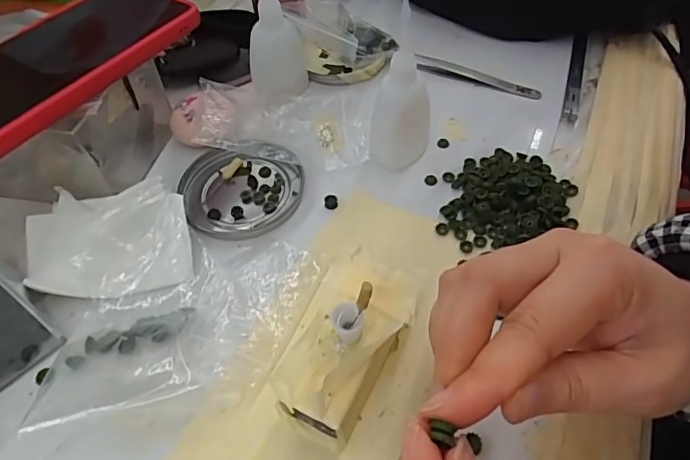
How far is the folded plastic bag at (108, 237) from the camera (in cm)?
28.6
